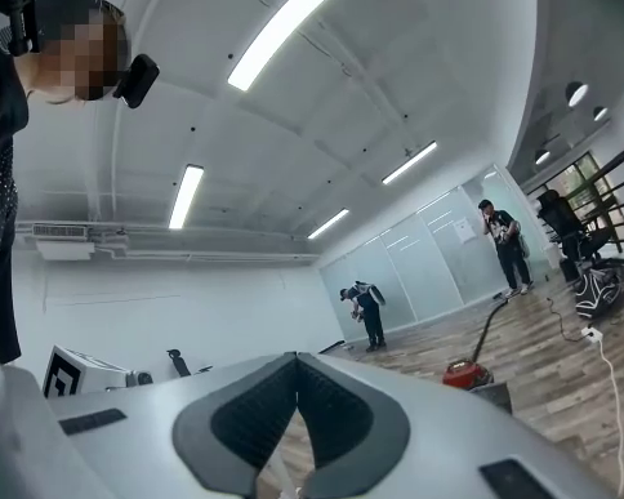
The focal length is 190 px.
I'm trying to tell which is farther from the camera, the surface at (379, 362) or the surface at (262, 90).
the surface at (379, 362)

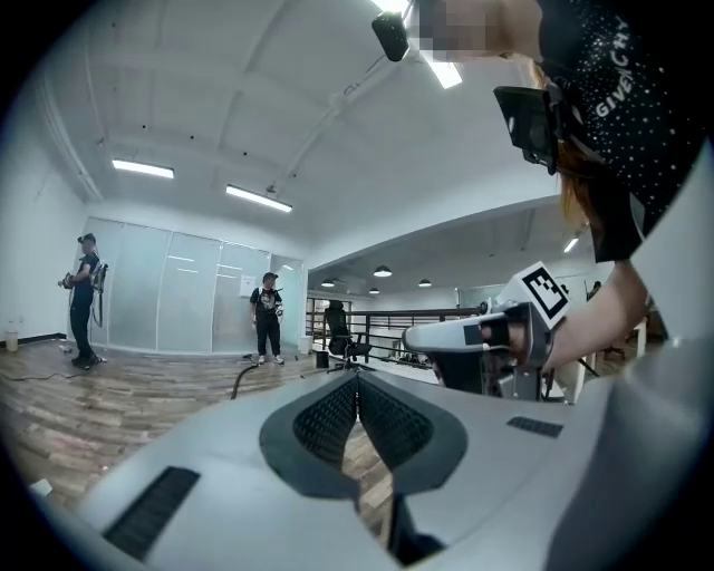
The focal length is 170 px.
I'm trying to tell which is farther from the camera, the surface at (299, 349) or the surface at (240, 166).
the surface at (299, 349)

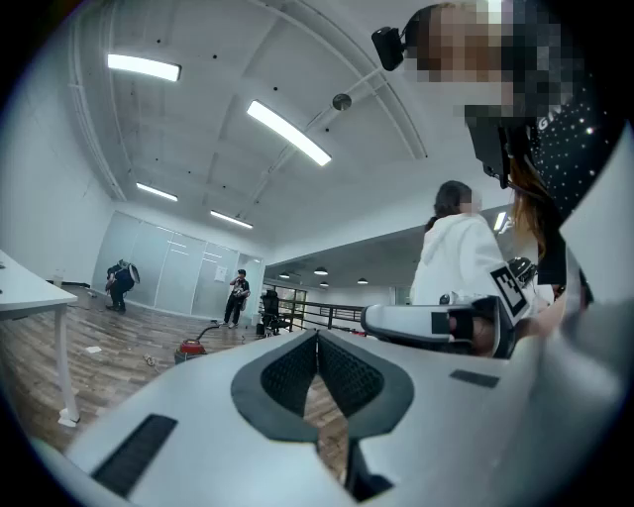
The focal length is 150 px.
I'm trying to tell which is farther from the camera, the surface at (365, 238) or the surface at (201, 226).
the surface at (201, 226)

